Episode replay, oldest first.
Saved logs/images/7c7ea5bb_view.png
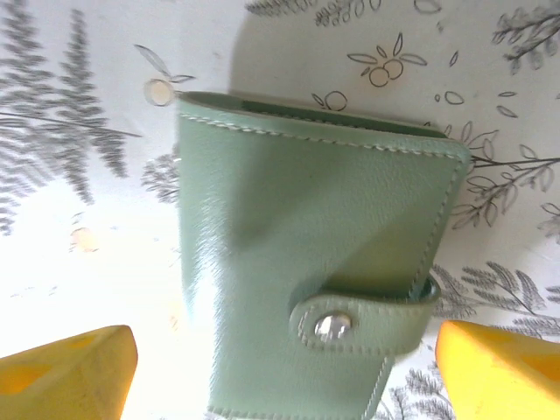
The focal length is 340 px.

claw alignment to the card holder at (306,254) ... right 0.2 inches and up 0.9 inches
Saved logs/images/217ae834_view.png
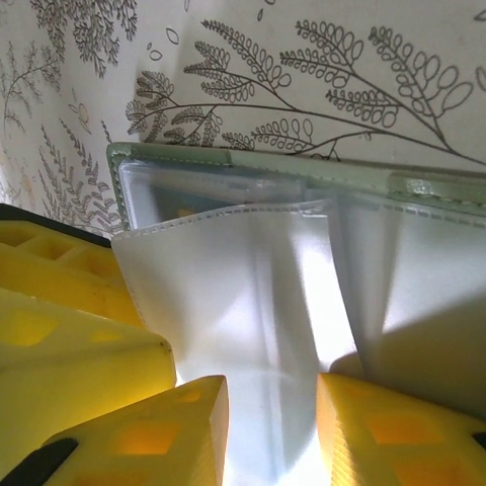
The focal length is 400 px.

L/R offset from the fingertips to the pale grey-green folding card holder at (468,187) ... right 1.2 inches
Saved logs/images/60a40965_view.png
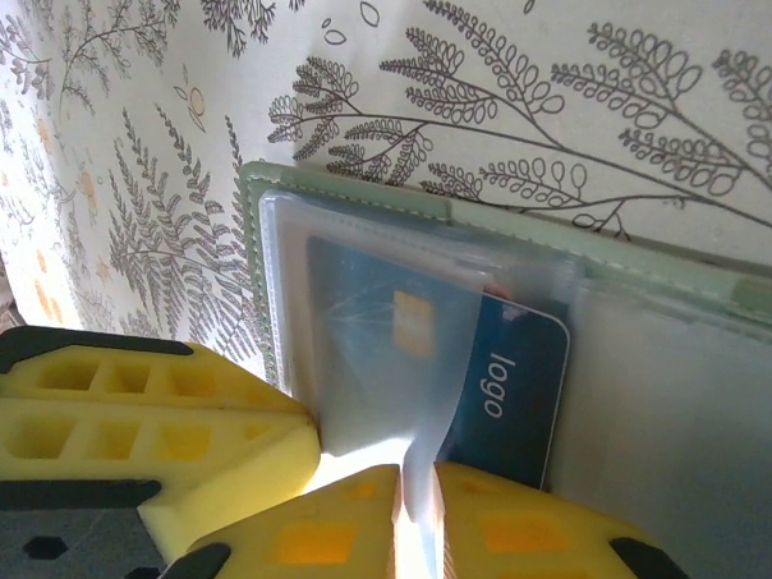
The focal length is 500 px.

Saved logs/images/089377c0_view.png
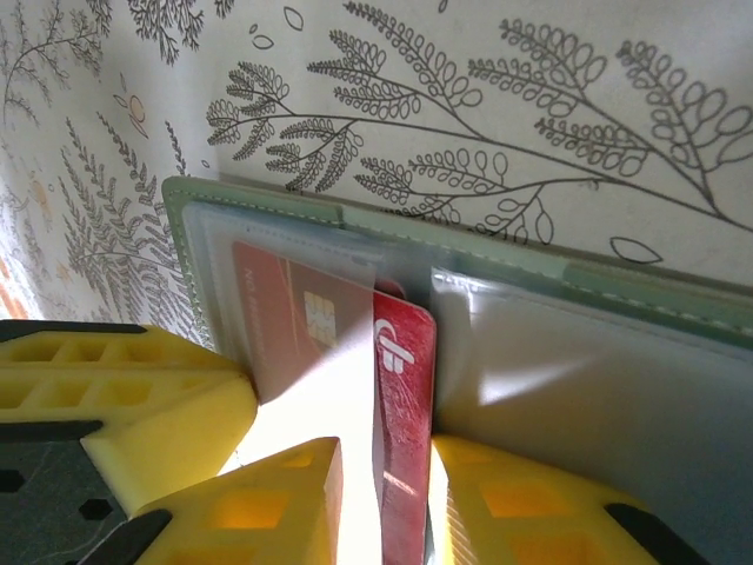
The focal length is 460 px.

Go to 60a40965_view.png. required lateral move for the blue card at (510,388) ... right
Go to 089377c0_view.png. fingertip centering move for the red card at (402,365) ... right 0.1 inches and up 0.8 inches
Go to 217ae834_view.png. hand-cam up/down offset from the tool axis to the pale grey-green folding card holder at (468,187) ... up 2.1 inches
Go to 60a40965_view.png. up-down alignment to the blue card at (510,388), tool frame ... up 1.0 inches
